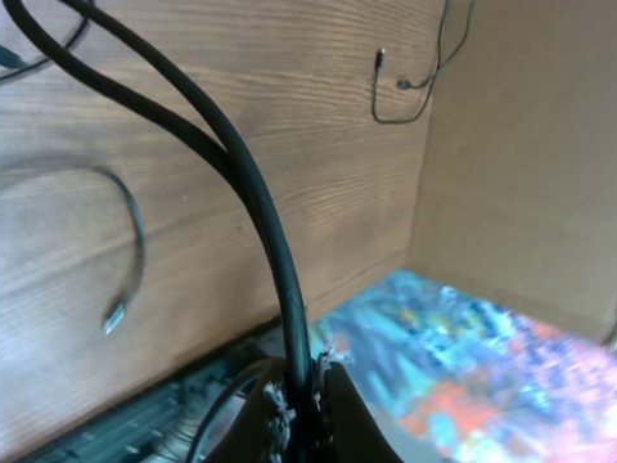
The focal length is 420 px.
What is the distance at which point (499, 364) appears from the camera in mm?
952

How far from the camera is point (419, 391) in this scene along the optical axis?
43.80 inches

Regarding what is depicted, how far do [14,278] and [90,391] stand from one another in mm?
162

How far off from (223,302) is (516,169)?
2.029 ft

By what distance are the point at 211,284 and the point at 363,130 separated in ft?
1.211

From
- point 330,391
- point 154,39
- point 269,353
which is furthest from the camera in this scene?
point 269,353

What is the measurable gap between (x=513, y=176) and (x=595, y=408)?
1.656 ft

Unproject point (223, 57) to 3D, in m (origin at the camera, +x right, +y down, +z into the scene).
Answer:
(-0.095, -0.193, 0.462)

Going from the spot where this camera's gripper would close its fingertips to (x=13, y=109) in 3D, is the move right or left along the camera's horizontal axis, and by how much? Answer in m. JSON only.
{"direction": "left", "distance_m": 0.233}

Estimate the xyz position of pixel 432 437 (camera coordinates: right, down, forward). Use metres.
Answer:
(0.335, 0.558, 1.119)

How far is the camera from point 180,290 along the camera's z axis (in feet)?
1.671

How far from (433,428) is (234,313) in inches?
31.16

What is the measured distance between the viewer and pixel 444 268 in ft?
3.181

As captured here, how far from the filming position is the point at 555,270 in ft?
2.668

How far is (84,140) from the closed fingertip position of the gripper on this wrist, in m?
0.365

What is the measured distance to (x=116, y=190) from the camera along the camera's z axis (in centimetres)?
41.3

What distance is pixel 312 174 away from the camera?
64.4 cm

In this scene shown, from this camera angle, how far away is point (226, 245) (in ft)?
1.794

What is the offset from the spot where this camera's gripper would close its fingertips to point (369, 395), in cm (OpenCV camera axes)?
(18.0, 45.2, 113.6)

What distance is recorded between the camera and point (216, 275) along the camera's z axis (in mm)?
548

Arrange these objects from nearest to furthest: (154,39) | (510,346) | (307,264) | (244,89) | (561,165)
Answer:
(154,39), (244,89), (307,264), (561,165), (510,346)

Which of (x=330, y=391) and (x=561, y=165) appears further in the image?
(x=561, y=165)

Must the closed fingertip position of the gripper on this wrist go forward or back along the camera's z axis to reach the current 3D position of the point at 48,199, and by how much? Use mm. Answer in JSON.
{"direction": "forward", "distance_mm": 272}

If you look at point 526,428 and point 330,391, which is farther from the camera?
point 526,428

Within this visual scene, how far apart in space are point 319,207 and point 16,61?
0.443 m

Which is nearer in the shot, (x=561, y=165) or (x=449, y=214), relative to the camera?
(x=561, y=165)

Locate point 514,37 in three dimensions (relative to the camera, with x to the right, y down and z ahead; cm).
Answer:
(38.0, -35.7, 76.0)
